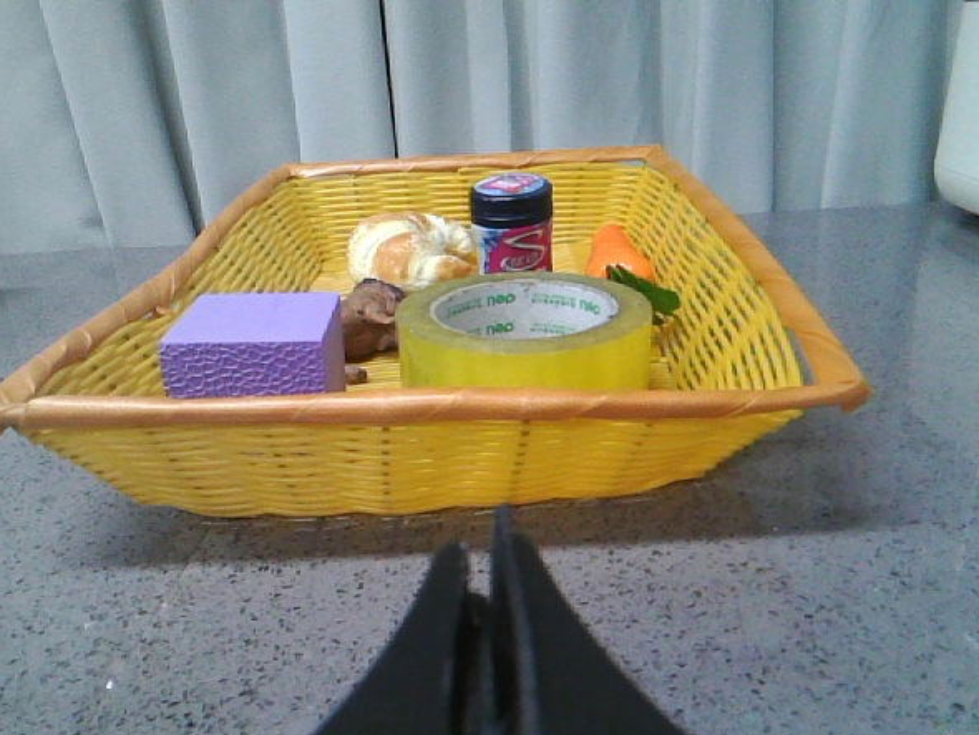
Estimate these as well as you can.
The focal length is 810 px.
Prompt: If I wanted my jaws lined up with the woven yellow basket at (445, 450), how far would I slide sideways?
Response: left 0.5 in

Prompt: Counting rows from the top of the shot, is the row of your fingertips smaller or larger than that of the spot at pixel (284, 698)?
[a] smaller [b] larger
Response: a

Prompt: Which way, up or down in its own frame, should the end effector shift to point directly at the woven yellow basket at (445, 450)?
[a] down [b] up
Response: a

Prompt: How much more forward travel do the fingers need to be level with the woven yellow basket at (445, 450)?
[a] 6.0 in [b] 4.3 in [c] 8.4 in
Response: a

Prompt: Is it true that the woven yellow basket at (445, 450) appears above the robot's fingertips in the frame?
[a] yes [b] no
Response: a

